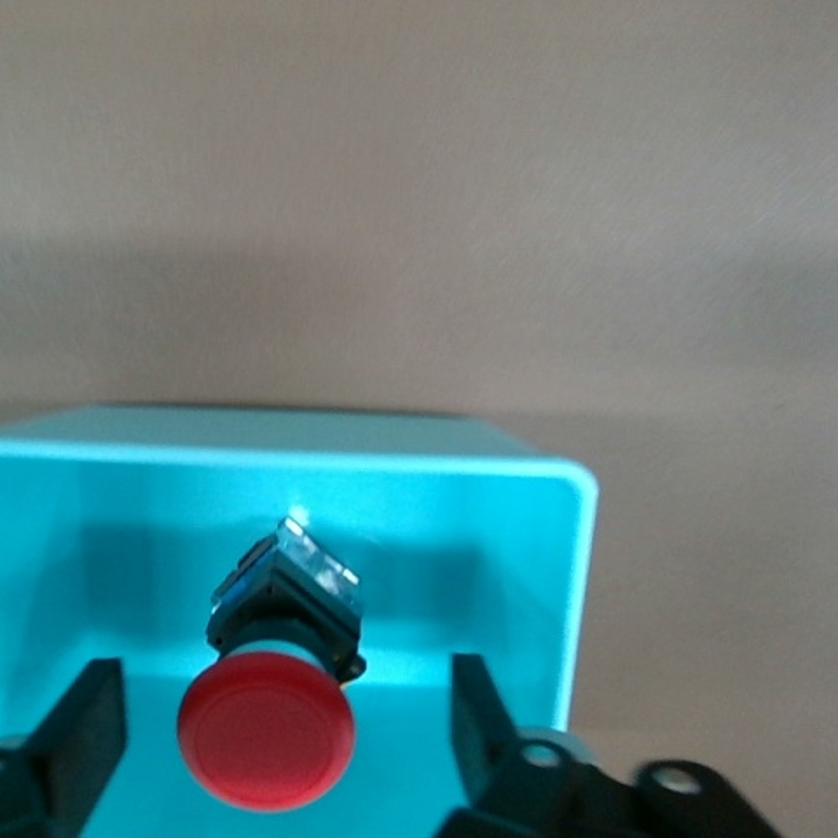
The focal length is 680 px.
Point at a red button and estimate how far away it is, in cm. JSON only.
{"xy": [266, 723], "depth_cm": 13.6}
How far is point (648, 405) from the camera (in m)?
0.200
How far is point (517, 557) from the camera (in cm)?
18.0
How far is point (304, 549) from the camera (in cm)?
19.2
